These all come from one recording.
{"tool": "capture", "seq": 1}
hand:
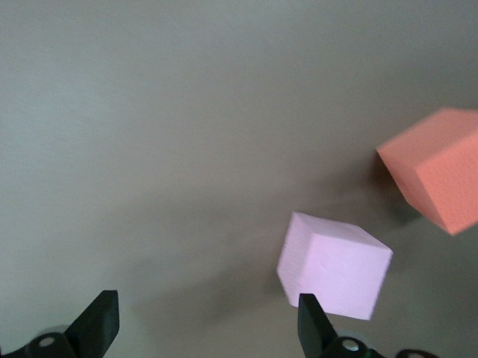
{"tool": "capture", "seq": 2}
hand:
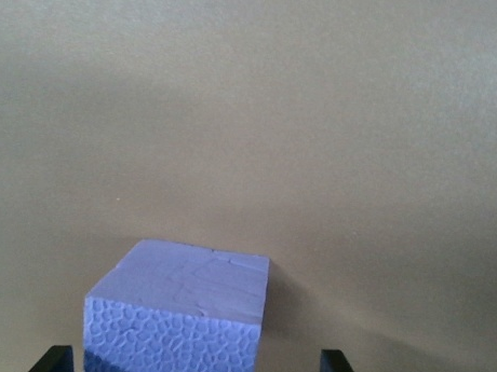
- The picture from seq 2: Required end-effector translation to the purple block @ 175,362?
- Head 0.5cm left, 1.5cm up and 2.6cm back.
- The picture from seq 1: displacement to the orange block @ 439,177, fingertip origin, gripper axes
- 15.0cm right, 6.9cm up and 4.3cm forward.
